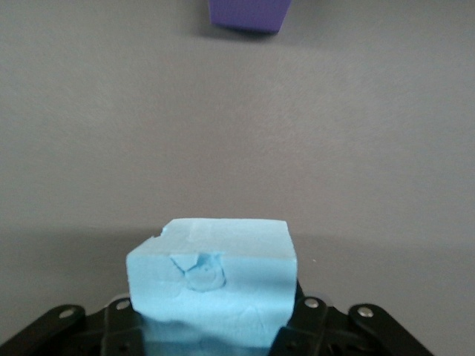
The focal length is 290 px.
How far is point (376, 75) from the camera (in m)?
0.26
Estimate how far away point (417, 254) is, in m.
0.27
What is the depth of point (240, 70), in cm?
25.6
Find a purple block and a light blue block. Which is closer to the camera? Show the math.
Purple block: pixel (253, 15), depth ≈ 23.2 cm
Light blue block: pixel (213, 282), depth ≈ 10.3 cm
Comparison: 10.3 < 23.2
Answer: light blue block
